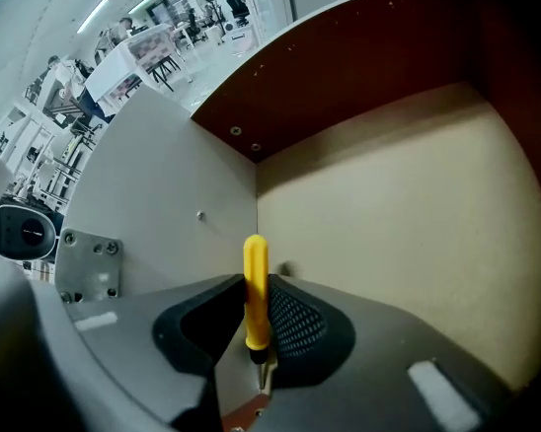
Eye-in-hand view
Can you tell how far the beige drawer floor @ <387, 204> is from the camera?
9.6 centimetres
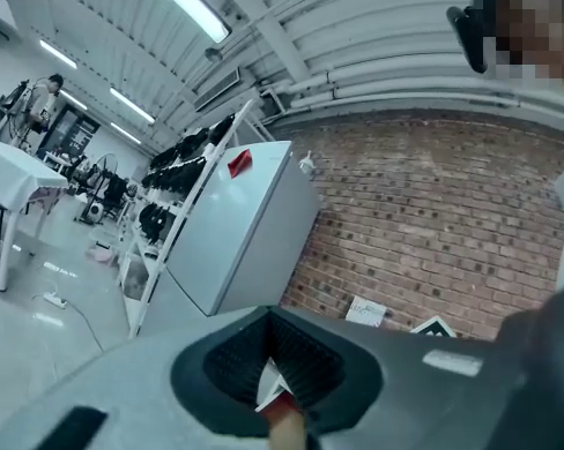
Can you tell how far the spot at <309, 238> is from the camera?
120.9 centimetres
